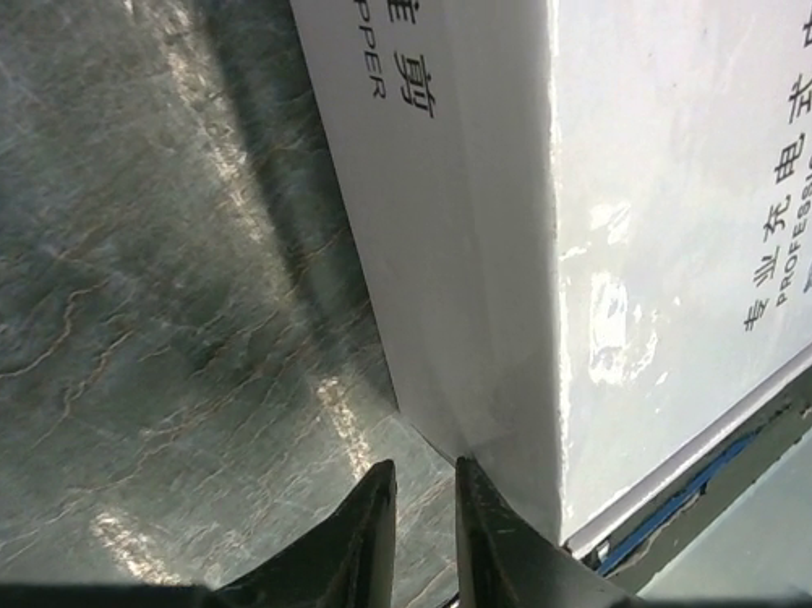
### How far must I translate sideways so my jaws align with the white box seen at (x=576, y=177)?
2.0 centimeters right

